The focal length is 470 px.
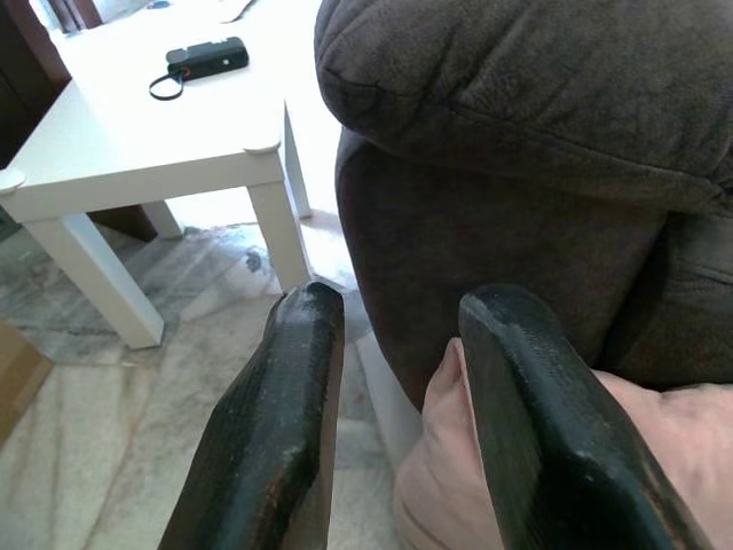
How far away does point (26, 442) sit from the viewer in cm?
72.4

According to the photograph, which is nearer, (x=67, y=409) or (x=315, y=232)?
(x=67, y=409)

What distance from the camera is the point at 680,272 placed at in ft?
1.054

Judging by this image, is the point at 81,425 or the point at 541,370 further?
the point at 81,425

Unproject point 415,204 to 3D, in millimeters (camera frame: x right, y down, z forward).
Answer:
(30, -47, 310)

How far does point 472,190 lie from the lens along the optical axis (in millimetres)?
293

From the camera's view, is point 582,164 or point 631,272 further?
point 631,272

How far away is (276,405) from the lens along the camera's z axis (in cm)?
6.0

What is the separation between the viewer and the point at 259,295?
87.2 centimetres

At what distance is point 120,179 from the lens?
21.64 inches

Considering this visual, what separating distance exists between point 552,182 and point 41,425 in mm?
851

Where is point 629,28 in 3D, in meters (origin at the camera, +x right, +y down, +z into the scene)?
(0.114, -0.108, 0.202)

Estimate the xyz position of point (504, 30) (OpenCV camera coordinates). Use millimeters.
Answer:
(58, -106, 200)

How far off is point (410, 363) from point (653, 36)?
13.24 inches

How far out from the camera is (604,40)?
0.660 ft

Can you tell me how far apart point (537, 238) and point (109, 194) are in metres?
0.502

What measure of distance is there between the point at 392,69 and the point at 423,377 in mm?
332

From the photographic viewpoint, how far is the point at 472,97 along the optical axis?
0.213 meters

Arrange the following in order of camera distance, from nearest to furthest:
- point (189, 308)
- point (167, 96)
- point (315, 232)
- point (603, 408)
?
point (603, 408), point (167, 96), point (189, 308), point (315, 232)

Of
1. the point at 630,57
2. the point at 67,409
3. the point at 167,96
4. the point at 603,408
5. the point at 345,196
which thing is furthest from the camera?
the point at 67,409

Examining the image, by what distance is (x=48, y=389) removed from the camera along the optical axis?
0.785 metres

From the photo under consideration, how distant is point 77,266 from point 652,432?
71.5 centimetres

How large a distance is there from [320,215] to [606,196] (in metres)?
0.811
